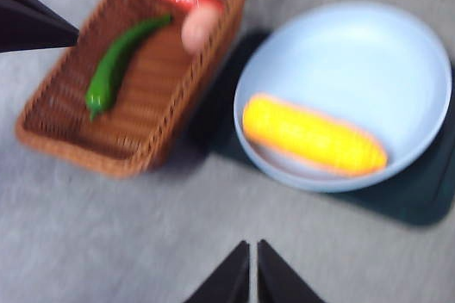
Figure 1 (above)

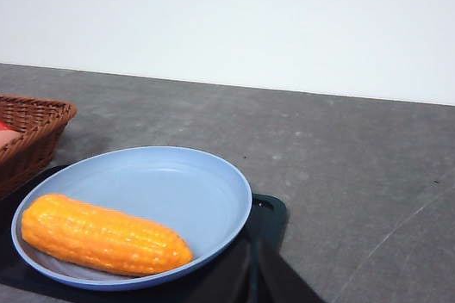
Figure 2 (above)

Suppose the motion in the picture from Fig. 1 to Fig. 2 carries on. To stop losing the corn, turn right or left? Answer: left
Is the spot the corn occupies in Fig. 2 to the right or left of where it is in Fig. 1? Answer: left
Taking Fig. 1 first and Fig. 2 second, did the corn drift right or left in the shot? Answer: left
